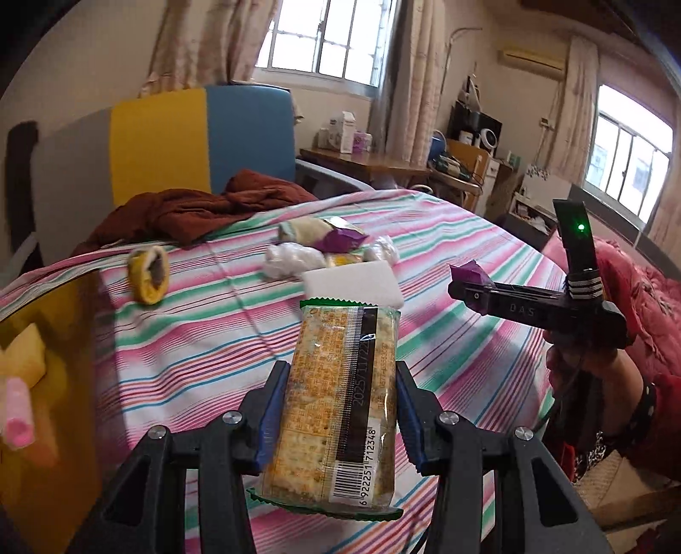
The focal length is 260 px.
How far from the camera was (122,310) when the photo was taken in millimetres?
223

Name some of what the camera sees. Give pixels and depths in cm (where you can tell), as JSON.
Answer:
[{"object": "yellow container", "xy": [41, 386]}, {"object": "striped tablecloth", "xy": [204, 341], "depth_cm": 21.2}, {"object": "white block", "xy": [353, 281], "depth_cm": 26.9}, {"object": "clear-wrapped cracker pack", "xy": [340, 401]}, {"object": "yellow tape roll", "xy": [149, 275], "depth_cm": 22.5}, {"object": "small purple packet", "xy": [336, 238], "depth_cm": 34.8}]

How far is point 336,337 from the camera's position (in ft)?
0.40

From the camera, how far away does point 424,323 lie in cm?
28.0

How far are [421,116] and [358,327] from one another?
1.78m

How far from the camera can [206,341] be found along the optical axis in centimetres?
21.3

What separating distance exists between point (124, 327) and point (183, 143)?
2.684ft

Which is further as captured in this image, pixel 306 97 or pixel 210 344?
pixel 306 97

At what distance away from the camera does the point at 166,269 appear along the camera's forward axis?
0.801 feet

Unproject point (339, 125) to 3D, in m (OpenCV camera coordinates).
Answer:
(0.005, -0.893, 1.141)

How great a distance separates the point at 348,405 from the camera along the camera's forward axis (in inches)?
3.77

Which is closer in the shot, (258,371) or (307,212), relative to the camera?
(258,371)

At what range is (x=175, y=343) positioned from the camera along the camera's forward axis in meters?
0.21

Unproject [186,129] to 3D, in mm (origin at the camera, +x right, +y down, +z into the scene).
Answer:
(-544, -600, 672)

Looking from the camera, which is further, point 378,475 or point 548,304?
point 548,304

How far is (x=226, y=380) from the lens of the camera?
0.19 m

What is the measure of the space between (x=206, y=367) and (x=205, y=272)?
0.508ft

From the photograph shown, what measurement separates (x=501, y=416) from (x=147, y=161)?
109.0 cm
